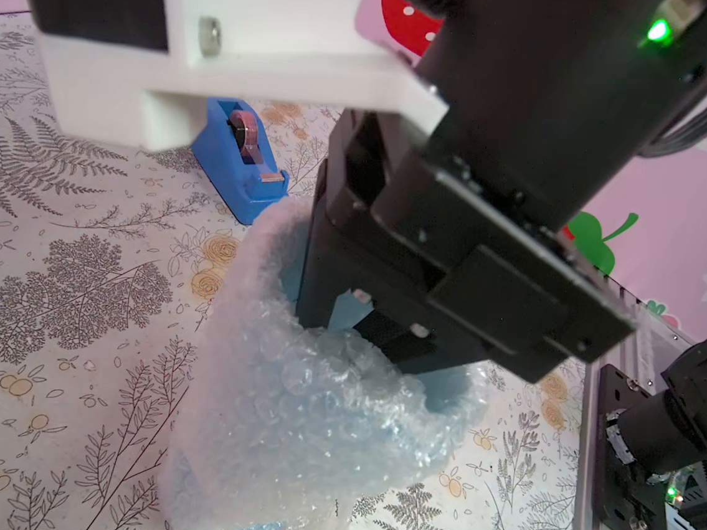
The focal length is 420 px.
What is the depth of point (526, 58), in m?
0.087
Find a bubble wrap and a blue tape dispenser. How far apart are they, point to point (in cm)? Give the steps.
Bubble wrap: at (286, 430), depth ~ 12.7 cm
Blue tape dispenser: at (241, 160), depth ~ 37.3 cm
Offset across the image ~ 18.0 cm
Depth offset = 37.3 - 12.7 = 24.6 cm
Distance = sqrt(offset across the image**2 + depth offset**2) = sqrt(18.0**2 + 24.6**2) = 30.5 cm
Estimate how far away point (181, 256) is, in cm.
33.6
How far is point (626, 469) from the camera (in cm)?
39.1
